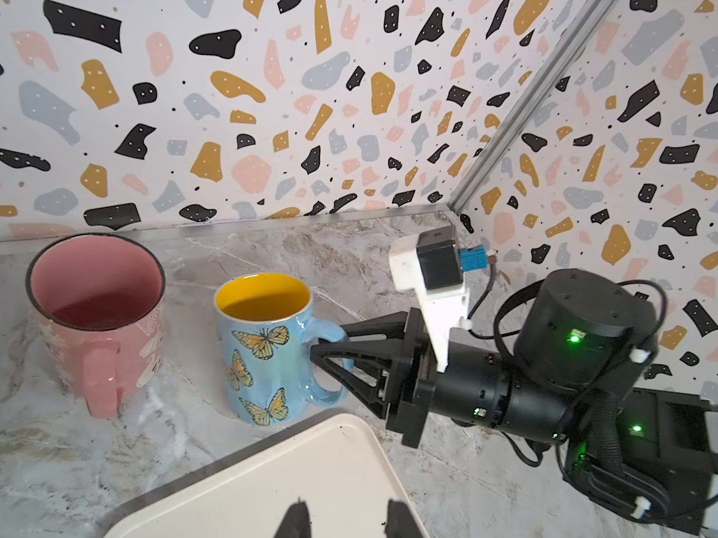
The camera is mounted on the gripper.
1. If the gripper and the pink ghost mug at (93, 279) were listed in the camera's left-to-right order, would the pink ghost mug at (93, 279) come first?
yes
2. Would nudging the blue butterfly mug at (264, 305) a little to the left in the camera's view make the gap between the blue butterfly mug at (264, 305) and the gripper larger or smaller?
larger
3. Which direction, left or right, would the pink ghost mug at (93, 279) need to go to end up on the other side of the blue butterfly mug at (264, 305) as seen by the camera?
right
